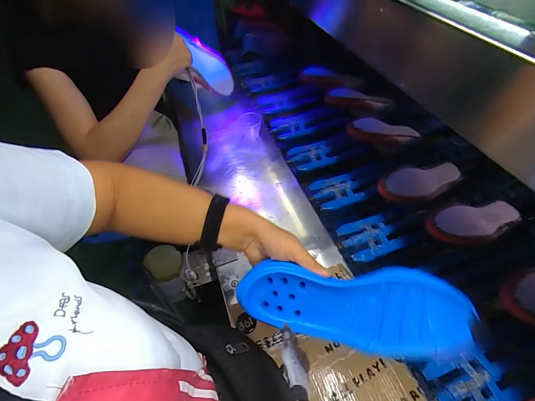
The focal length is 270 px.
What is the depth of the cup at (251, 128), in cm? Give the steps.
Opposite edges: (249, 111), (249, 141)
True size ≈ 8.3 cm
Apparent size = 141 − 111 = 30 px
Distance from the camera = focal length × true size / apparent size = 270 × 8.3 / 30 = 74.7 cm
